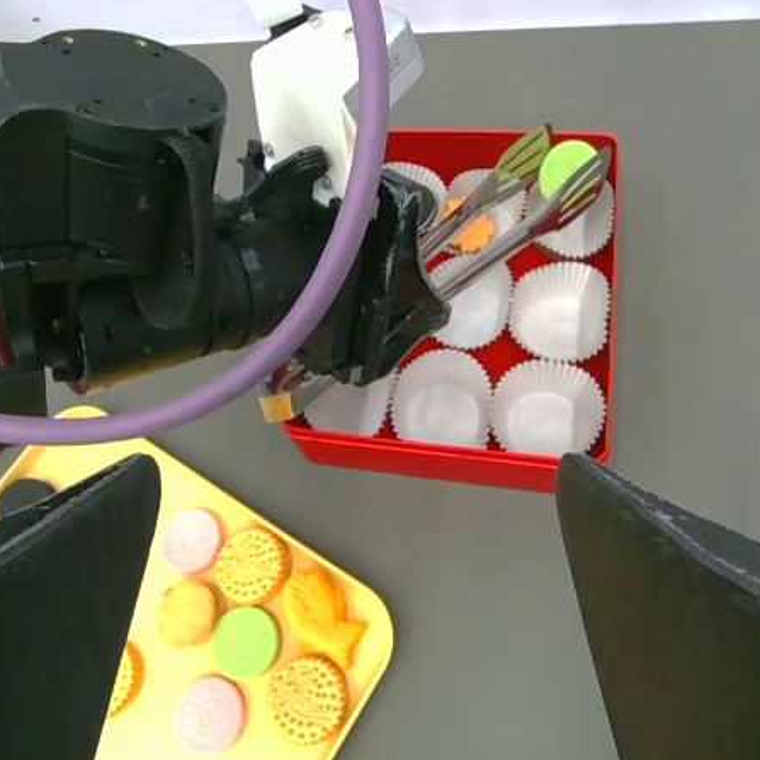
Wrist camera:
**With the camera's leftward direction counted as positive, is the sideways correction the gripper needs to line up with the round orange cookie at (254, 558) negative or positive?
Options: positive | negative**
positive

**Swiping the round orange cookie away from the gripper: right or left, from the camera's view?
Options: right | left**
left

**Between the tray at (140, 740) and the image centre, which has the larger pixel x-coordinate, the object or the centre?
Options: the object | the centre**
the centre

